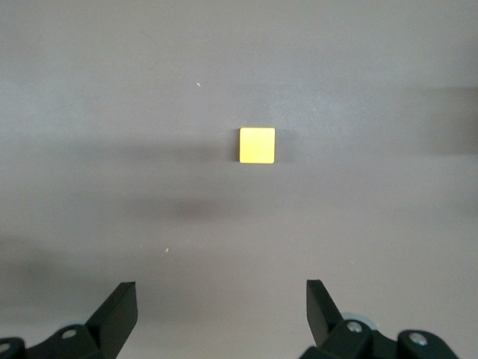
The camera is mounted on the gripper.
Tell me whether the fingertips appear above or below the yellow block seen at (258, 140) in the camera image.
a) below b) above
a)
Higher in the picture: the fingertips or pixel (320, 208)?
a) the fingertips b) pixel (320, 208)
b)
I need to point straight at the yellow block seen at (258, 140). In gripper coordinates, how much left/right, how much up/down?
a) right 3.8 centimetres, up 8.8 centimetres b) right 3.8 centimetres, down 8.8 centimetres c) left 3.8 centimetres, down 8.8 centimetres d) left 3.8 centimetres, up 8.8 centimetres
a)
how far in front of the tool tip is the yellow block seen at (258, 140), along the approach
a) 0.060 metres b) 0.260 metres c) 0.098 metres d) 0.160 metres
b)
